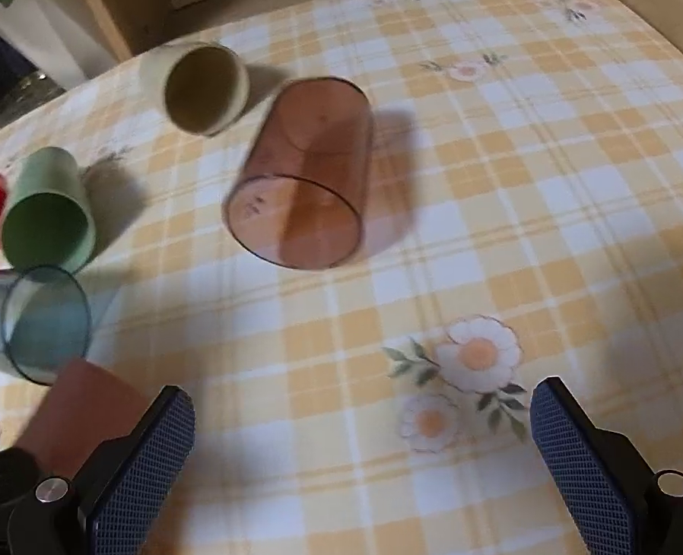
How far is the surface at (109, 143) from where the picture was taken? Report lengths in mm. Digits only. 378
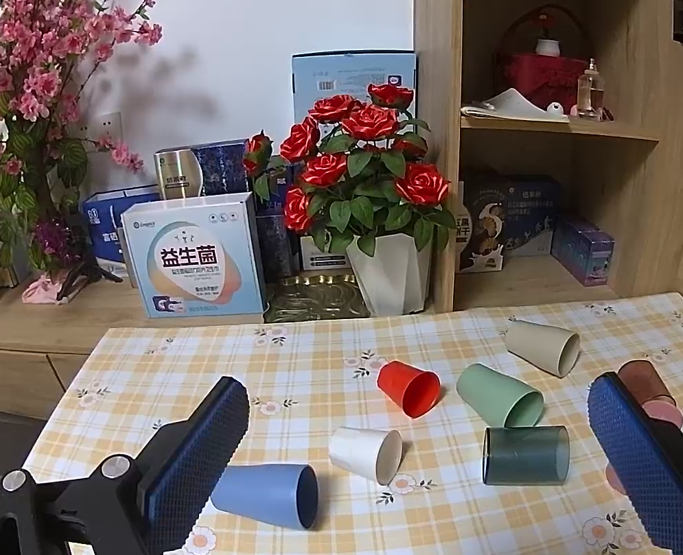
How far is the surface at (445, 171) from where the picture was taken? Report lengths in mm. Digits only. 634
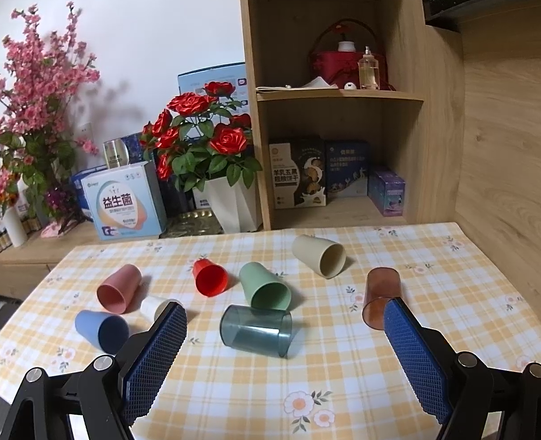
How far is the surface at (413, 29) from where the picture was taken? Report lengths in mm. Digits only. 495
